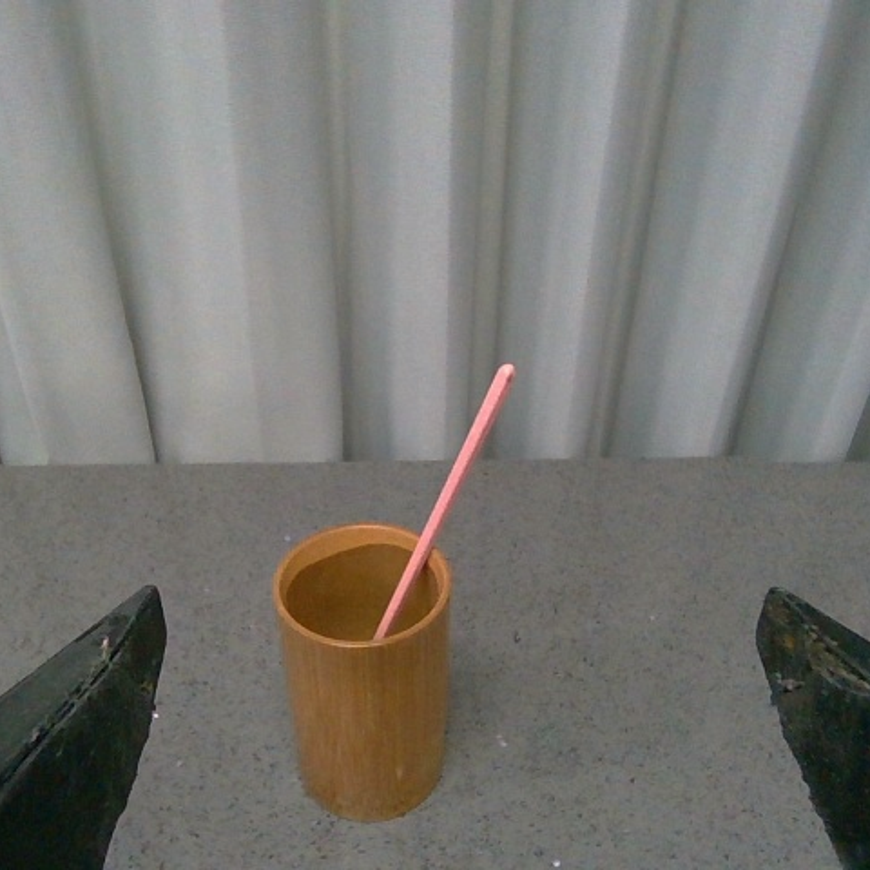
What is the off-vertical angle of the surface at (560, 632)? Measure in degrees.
90°

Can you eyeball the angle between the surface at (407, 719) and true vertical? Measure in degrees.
0°

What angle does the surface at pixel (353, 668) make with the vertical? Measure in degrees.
2°

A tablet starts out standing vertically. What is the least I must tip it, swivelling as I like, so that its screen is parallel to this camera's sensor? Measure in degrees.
30°

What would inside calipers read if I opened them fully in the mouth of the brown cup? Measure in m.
0.073m

